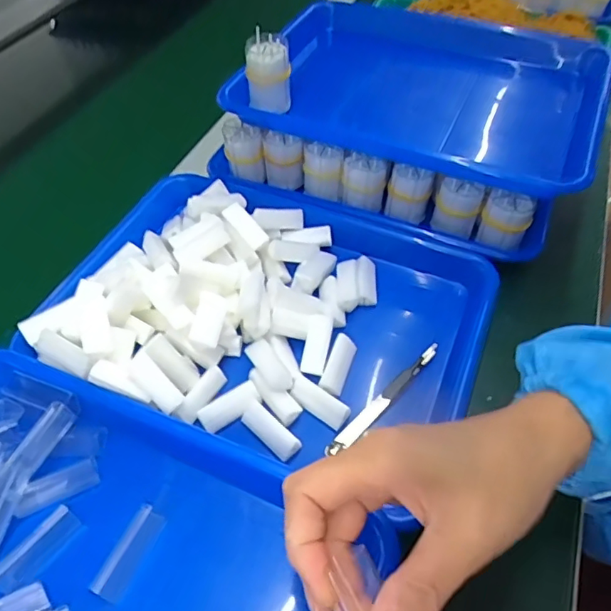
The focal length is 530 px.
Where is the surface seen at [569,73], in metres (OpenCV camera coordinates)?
(0.278, -0.244, 0.560)

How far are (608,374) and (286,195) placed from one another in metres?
0.329

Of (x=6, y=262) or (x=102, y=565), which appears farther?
(x=6, y=262)

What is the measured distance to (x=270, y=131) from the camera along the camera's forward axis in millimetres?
505

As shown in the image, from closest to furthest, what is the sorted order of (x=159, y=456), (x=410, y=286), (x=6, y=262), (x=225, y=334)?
(x=159, y=456)
(x=225, y=334)
(x=410, y=286)
(x=6, y=262)

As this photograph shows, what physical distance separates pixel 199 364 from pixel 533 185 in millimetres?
297

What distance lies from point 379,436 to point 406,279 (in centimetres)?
26.4

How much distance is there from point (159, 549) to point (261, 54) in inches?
15.63

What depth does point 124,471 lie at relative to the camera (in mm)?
359

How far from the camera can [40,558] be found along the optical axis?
12.86 inches

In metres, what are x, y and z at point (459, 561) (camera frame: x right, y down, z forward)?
(0.062, 0.103, 0.214)

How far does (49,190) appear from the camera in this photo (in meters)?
1.116

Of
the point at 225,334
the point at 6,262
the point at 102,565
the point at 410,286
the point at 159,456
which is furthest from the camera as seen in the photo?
the point at 6,262

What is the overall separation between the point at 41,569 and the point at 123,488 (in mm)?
63

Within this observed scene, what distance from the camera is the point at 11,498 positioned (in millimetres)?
338

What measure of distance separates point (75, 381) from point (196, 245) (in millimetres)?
139

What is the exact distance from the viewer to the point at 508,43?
0.569 meters

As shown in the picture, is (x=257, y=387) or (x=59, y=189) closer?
(x=257, y=387)

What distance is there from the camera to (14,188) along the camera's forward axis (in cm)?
102.5

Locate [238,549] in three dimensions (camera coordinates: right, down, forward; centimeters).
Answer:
(-4.1, 15.1, 32.9)

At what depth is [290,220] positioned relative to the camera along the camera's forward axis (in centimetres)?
48.1

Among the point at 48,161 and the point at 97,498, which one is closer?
the point at 97,498

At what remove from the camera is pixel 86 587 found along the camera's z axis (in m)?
0.317
